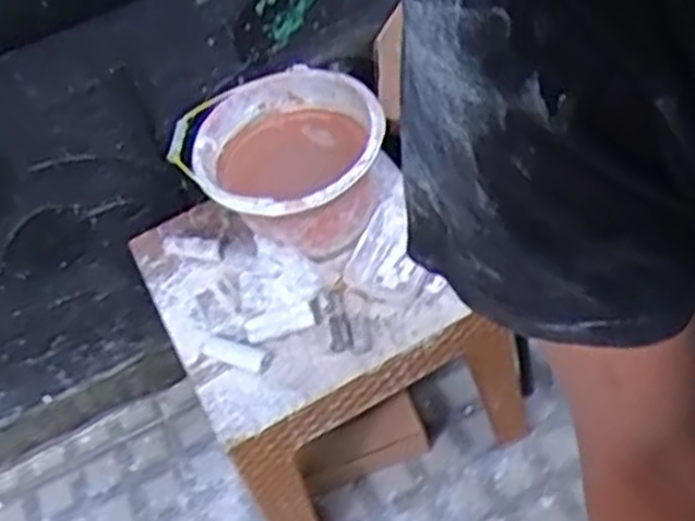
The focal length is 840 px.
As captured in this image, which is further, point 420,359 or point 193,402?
point 193,402

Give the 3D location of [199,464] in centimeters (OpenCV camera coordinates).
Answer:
(-28.6, 39.5, 161.4)

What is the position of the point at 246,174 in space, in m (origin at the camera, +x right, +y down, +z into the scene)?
(-0.147, -0.124, 1.212)

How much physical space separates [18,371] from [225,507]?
45.1 cm

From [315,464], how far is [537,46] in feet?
4.206

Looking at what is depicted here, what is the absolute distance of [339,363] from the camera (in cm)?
117.1

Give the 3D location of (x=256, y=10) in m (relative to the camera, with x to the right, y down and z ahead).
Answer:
(-0.131, -0.362, 1.210)

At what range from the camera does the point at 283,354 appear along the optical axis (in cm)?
120.2

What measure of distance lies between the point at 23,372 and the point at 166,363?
28.1 centimetres

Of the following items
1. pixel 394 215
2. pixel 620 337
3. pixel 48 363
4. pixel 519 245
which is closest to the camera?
pixel 519 245

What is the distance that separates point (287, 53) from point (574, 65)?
1.059 metres

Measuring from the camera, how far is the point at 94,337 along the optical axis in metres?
1.550

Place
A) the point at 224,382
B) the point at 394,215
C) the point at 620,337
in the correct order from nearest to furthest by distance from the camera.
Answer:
the point at 620,337 < the point at 224,382 < the point at 394,215

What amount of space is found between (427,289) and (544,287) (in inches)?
35.36

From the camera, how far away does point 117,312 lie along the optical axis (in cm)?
154.2

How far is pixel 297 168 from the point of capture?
1.237 metres

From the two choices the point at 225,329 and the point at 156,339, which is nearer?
the point at 225,329

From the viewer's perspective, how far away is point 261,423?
1.143 meters

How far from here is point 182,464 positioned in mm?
1621

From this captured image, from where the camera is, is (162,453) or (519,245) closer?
(519,245)

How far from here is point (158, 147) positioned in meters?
1.318

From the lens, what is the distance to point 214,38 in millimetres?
1214

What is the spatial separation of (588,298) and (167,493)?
1408 millimetres
